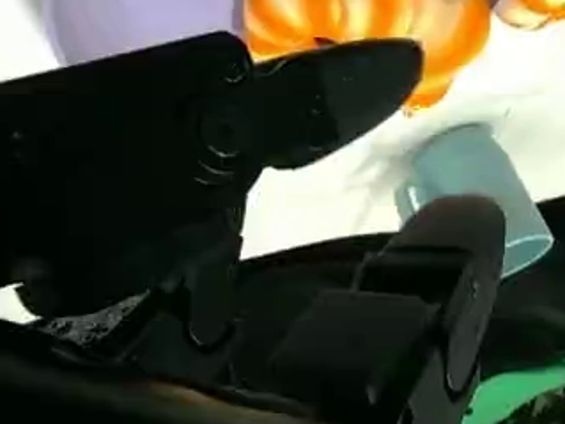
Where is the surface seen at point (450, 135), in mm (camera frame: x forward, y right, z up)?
(471, 115, 52)

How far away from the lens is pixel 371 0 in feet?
0.898

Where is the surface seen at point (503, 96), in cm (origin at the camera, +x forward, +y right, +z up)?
(45.6, 14.7, 7.7)

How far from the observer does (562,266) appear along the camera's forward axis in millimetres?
1052

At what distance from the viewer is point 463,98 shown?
0.442 m

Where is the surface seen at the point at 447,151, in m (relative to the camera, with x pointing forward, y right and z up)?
(0.468, 0.112, 0.041)

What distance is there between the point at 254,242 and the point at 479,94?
19.6 cm

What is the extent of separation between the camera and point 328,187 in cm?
49.0

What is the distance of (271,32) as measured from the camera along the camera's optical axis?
0.297 meters

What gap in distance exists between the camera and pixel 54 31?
0.263 meters

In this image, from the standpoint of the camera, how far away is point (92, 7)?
280mm

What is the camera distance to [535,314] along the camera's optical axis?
1.001 metres

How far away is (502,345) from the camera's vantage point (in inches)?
38.09
